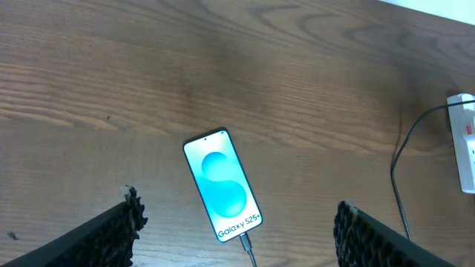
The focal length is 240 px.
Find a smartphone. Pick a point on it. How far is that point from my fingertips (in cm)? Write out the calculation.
Where the fingertips would meet: pixel (236, 218), depth ≈ 9.5 cm
Smartphone: pixel (228, 199), depth ≈ 36.4 cm
Forward = object depth − fingertip depth = 36.4 − 9.5 = 26.9 cm
Right of the fingertips ≈ -1.6 cm
Down from the fingertips ≈ 6.5 cm
Total distance = √(forward² + right² + down²) = √(26.9² + (-1.6)² + 6.5²) = 27.7 cm
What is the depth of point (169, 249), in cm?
34.1
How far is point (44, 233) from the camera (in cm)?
31.1
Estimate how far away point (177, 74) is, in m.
0.394
